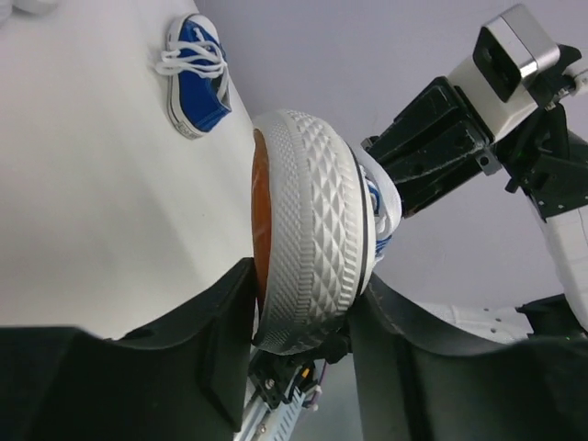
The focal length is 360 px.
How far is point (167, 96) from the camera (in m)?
0.507
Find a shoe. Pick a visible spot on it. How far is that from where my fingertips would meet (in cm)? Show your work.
Where the fingertips would meet: pixel (301, 267), depth ≈ 14.9 cm
Shoe: pixel (193, 62), depth ≈ 50.6 cm
Forward = object depth − fingertip depth = 50.6 − 14.9 = 35.7 cm
Right of the fingertips ≈ -15.1 cm
Down from the fingertips ≈ -24.5 cm
Straight-line distance = √(forward² + right² + down²) = √(35.7² + (-15.1)² + (-24.5)²) = 45.9 cm
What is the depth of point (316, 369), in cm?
60.1
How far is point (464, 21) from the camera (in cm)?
61.1
